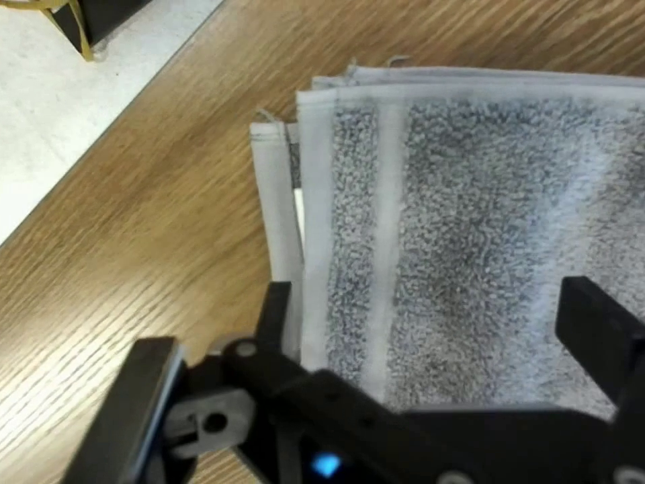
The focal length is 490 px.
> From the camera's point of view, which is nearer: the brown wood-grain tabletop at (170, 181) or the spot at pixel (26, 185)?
brown wood-grain tabletop at (170, 181)
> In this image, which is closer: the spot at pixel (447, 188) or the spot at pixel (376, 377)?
spot at pixel (447, 188)
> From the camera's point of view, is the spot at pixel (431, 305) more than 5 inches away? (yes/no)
yes
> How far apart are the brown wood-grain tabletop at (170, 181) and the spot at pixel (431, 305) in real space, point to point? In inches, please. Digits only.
5.2
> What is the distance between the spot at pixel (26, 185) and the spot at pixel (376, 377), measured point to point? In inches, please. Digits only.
40.7
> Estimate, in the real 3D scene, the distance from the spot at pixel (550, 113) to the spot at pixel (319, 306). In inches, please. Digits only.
5.2
